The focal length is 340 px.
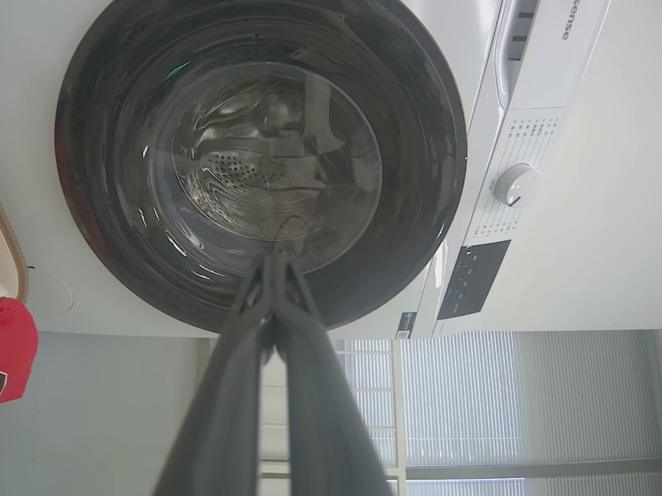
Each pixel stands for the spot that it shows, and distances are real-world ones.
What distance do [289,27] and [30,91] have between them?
1.042ft

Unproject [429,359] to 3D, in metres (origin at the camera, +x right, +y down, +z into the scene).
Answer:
(0.520, 0.603, 1.904)

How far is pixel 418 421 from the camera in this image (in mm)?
1812

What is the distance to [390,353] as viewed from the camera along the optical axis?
73.75 inches

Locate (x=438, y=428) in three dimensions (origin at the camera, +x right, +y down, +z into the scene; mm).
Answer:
(541, 921, 1807)

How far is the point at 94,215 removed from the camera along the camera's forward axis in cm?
39.8

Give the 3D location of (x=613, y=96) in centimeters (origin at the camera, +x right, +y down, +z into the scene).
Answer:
(35.1, -18.9, 44.2)

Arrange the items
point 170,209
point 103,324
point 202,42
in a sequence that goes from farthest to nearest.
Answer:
1. point 103,324
2. point 170,209
3. point 202,42

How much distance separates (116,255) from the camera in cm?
43.0

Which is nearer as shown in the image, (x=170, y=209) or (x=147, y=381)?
(x=170, y=209)

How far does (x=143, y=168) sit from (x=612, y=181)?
65.3cm

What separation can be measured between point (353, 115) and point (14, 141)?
0.436 m

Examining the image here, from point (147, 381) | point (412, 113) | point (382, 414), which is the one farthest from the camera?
point (382, 414)

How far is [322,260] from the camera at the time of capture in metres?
0.515

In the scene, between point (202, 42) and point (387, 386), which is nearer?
point (202, 42)

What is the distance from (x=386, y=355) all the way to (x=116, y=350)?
1.362 m

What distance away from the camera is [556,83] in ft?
1.358

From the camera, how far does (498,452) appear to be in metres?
1.780

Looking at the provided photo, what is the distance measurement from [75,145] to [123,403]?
887 millimetres

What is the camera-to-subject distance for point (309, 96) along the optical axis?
15.91 inches

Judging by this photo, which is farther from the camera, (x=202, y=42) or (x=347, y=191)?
(x=347, y=191)

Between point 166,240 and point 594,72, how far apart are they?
0.582m

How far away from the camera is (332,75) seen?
37.6 centimetres
